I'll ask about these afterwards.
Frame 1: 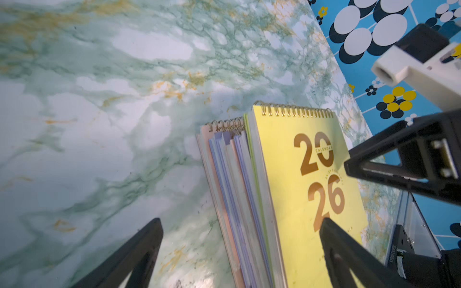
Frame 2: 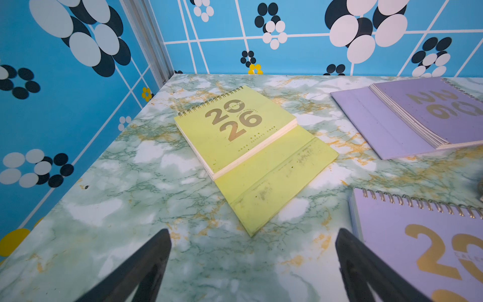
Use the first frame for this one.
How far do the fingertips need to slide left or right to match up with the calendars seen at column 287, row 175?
0.041 meters right
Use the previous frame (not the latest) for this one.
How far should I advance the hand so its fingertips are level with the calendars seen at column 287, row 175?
0.044 meters
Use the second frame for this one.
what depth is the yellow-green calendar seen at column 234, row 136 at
0.256 meters
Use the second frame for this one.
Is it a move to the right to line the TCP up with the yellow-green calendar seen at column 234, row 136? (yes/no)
no
